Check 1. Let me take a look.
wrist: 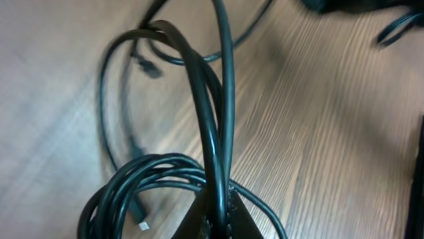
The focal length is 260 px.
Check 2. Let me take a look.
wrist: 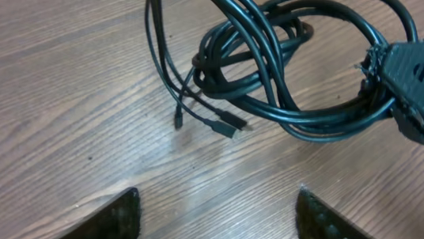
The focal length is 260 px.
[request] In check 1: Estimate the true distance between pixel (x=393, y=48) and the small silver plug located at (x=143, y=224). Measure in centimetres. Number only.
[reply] 54
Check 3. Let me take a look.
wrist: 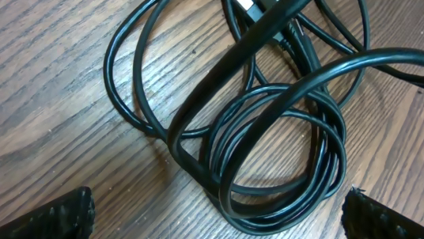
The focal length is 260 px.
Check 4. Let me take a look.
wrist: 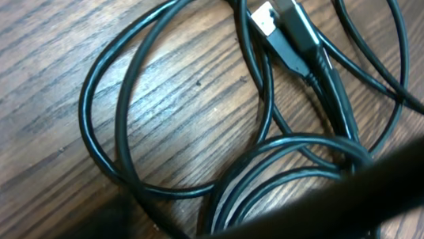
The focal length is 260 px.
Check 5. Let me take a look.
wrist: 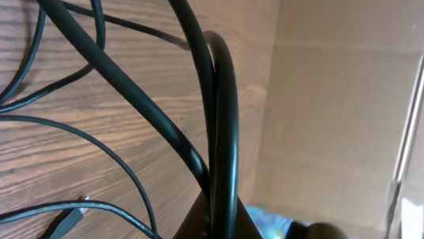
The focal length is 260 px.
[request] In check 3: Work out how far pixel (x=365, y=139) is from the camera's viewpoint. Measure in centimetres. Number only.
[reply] 19
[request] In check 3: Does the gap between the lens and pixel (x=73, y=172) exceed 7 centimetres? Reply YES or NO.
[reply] YES
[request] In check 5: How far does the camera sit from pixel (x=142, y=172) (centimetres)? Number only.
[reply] 33
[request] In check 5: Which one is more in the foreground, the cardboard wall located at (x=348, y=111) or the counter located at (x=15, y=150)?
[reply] counter
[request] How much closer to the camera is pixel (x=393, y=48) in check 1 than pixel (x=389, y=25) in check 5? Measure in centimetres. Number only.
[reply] 21
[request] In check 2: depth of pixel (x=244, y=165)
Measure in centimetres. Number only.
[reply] 35
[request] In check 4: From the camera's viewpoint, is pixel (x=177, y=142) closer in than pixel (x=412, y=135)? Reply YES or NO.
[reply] YES
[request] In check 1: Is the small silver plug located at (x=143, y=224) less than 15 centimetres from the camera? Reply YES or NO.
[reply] NO
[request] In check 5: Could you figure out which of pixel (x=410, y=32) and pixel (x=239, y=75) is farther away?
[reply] pixel (x=410, y=32)
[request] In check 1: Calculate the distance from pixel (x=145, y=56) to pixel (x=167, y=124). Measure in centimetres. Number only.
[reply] 8
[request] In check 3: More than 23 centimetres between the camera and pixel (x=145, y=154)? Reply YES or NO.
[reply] NO
